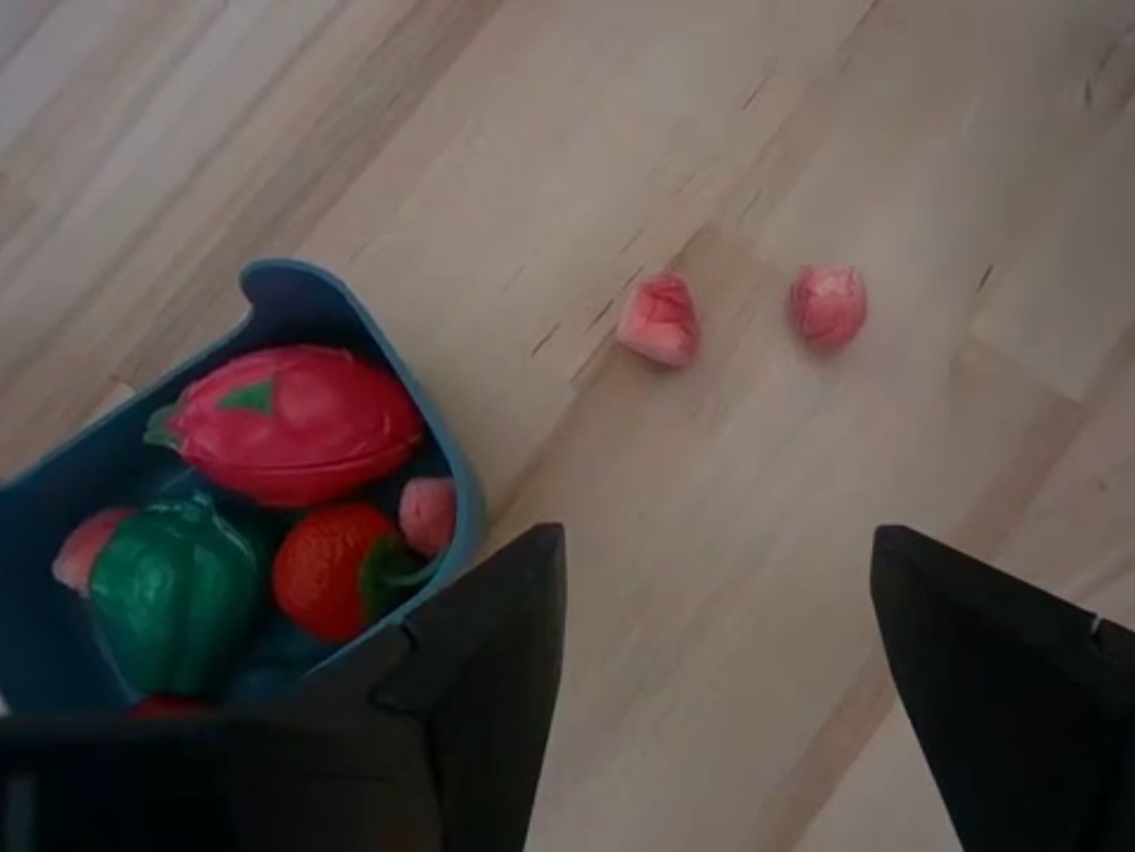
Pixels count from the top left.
Tell me the distance from the viewpoint to the strawberry. -> 21.7cm
Tell me the distance from the viewpoint to the pink-red fruit. -> 21.0cm
Please check if the green pepper's width goes beyond 3cm. Reply YES or NO. -> YES
Could you estimate how far the green pepper is from the camera? -> 21.3cm
